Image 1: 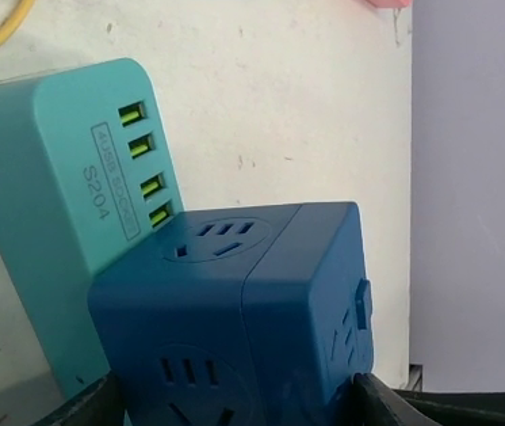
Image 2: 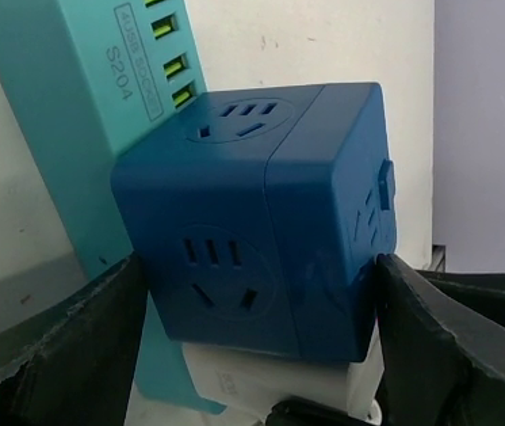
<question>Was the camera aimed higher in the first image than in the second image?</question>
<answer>yes</answer>
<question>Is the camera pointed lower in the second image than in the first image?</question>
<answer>yes</answer>
